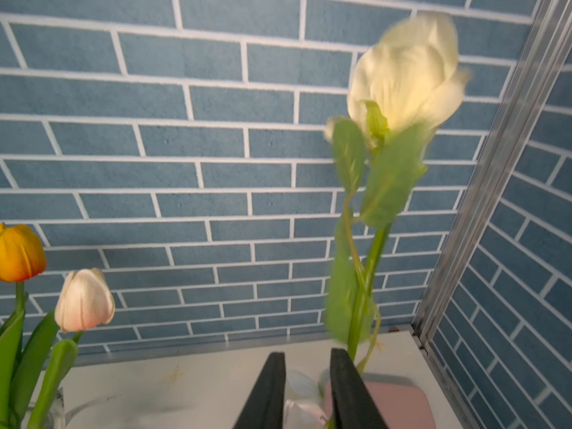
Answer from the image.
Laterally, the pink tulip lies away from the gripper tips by 6.6 inches to the left.
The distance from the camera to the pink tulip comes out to 7.3 inches.
